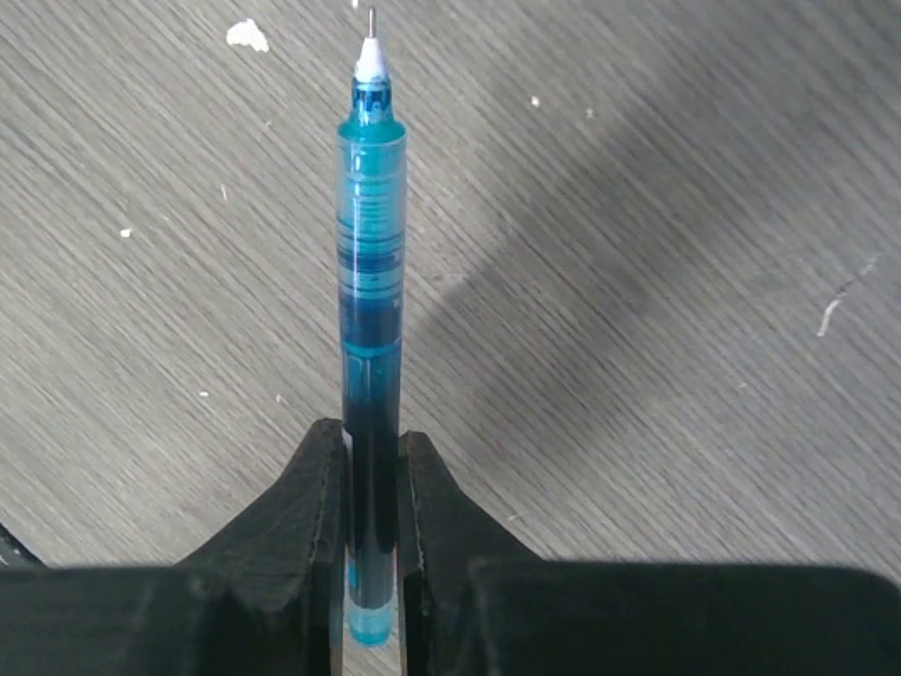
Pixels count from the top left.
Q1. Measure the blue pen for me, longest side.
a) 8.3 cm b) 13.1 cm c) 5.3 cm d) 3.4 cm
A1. b)

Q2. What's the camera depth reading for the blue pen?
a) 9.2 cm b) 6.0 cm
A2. a)

